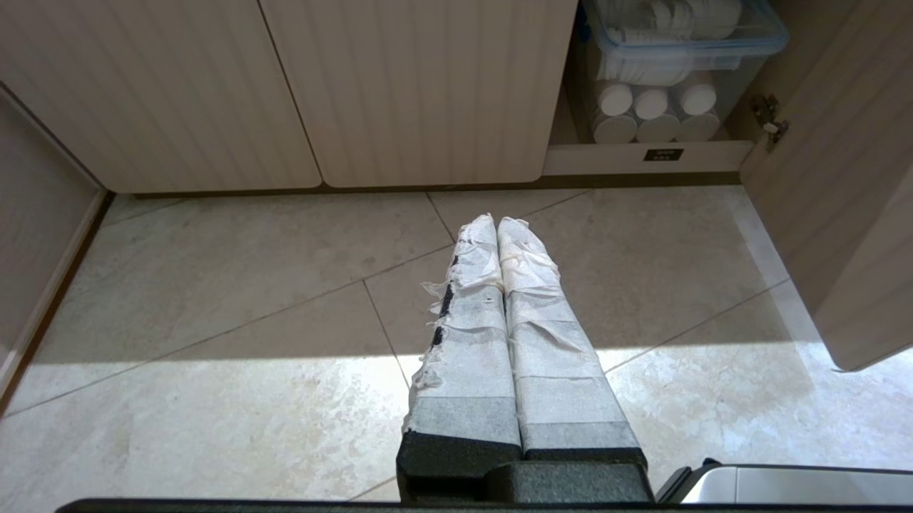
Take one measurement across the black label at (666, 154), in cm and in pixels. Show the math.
Real span: about 7.2 cm
Edges: (645, 154), (682, 154)
Span in pixels = 682 - 645 = 37 px
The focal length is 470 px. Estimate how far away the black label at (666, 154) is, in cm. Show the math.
Depth = focal length * real span / span in pixels = 470 * 7.2 / 37 = 91.5 cm
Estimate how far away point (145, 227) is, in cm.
93.9
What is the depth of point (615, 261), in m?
0.894
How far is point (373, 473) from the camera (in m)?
0.695
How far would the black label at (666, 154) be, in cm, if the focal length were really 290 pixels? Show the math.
Depth = focal length * real span / span in pixels = 290 * 7.2 / 37 = 56.4 cm
